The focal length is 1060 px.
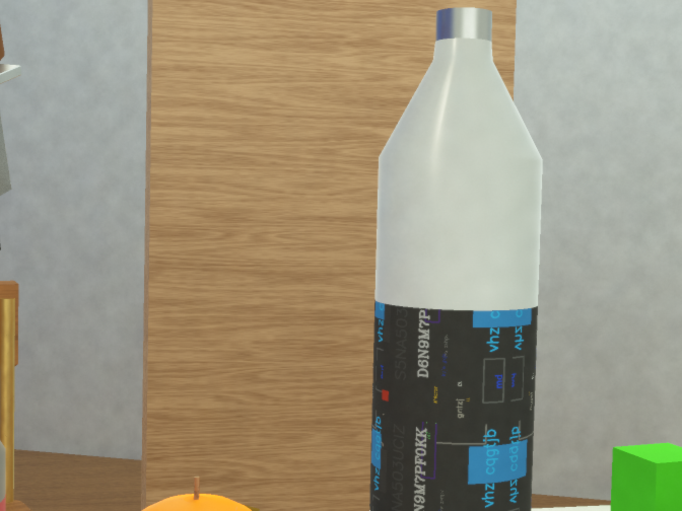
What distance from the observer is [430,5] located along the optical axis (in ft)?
6.21

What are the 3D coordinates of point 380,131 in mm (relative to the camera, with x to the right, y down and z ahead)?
(69, -220, 1885)

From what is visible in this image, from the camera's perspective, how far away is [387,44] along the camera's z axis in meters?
1.88

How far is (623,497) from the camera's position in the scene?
0.71 m

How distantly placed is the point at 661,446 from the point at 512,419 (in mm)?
224

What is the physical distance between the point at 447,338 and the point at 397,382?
37 mm

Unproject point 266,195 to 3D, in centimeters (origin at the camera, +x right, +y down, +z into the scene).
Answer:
(-12.9, -10.5, 184.7)

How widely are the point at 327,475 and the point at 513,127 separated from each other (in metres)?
1.43

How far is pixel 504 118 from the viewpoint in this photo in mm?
547

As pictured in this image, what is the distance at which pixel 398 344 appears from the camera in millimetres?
551

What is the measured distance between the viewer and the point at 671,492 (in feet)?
2.24

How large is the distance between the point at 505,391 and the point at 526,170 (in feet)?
0.37

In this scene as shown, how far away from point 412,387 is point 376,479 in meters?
0.06

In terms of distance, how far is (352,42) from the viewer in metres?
1.86

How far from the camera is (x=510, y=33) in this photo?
192.8cm

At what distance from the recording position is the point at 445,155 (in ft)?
1.75

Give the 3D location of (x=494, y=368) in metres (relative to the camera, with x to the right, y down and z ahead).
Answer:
(0.078, 0.057, 0.540)
